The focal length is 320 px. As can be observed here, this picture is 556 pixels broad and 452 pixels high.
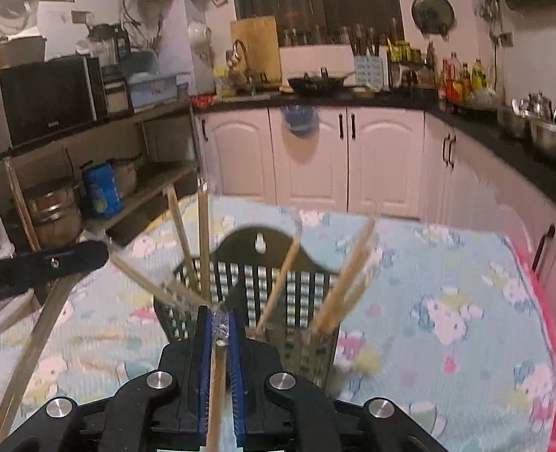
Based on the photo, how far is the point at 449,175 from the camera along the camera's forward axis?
1.144 m

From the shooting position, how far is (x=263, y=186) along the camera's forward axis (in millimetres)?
1838

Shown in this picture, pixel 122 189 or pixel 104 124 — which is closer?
pixel 104 124

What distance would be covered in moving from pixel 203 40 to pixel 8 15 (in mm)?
1259

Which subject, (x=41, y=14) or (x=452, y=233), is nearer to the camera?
(x=452, y=233)

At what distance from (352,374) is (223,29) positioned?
2.278 m

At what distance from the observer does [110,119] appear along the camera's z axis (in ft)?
3.592

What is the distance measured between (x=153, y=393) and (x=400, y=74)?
7.036 feet

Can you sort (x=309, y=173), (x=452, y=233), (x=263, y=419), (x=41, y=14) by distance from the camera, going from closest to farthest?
(x=263, y=419)
(x=452, y=233)
(x=41, y=14)
(x=309, y=173)

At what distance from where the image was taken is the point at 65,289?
0.500 feet

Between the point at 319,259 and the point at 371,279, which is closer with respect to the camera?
the point at 371,279

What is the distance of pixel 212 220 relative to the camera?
2.264ft

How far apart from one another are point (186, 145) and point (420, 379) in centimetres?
175.2

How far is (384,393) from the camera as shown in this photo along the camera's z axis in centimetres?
29.8

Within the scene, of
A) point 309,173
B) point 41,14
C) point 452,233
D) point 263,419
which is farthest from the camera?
point 309,173

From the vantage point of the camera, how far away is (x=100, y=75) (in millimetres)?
1009

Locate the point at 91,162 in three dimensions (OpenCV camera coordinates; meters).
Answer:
(-0.866, -0.312, 1.317)

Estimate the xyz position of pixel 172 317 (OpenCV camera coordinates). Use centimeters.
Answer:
(-10.1, 8.9, 29.3)

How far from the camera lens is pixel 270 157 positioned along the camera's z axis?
1744 millimetres

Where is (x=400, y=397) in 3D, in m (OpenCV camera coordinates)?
(0.139, 0.177, 0.291)

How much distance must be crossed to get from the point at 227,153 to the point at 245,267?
60.51 inches

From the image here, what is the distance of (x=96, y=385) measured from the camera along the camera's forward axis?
303 mm

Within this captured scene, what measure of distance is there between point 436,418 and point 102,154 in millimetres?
1749
